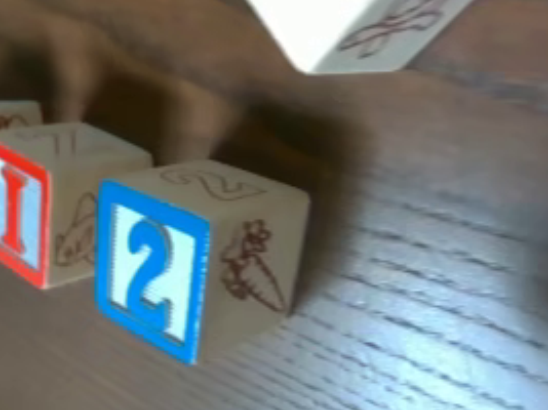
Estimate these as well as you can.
(1) narrower than 60 millimeters, the block at pixel x=202, y=224? Write 1 for yes and 0 for no.
Solution: 1
